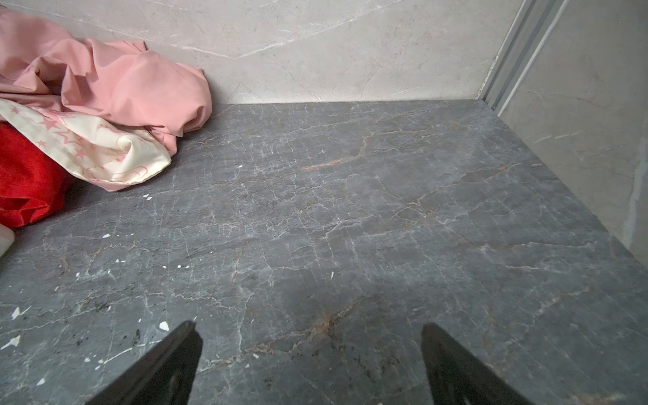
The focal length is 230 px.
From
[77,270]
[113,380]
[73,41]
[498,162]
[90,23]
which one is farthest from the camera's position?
[90,23]

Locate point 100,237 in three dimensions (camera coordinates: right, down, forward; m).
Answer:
(-0.211, 0.033, 0.228)

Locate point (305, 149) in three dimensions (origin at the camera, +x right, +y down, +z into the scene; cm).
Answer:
(-0.6, -6.7, 30.8)

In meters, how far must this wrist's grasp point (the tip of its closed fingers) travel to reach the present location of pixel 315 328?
0.08

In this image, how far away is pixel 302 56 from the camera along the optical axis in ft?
1.24

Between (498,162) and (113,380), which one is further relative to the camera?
(498,162)

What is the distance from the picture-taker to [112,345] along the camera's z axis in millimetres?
166

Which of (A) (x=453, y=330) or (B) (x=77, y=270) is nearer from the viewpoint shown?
(A) (x=453, y=330)

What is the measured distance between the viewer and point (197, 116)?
0.32 meters

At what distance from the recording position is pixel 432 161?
28.3 cm

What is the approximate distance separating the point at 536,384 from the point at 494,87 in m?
0.42

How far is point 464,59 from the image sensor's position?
1.235ft

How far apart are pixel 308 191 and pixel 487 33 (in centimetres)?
37.5

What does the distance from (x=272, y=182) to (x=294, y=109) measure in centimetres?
16.7

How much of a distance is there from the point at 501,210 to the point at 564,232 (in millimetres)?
50

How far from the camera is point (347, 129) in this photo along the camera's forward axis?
0.34 metres

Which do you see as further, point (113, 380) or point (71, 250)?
point (71, 250)

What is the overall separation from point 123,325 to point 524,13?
1.935ft

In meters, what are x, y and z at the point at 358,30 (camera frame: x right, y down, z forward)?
(0.076, -0.250, 0.353)

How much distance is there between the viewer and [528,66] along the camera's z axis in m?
0.35

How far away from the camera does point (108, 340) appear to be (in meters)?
0.17

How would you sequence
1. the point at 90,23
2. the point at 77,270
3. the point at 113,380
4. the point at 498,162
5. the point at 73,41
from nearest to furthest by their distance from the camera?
the point at 113,380, the point at 77,270, the point at 498,162, the point at 73,41, the point at 90,23

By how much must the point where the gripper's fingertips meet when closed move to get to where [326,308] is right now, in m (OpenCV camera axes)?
(0.014, 0.028, 0.082)

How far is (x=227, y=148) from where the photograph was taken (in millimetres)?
315

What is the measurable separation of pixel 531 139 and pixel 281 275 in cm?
42.8

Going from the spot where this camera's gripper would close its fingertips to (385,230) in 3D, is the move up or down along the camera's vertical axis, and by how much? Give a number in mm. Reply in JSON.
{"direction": "up", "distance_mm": 25}

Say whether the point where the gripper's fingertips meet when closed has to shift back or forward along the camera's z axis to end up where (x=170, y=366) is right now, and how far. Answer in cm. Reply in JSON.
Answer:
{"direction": "back", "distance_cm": 2.0}
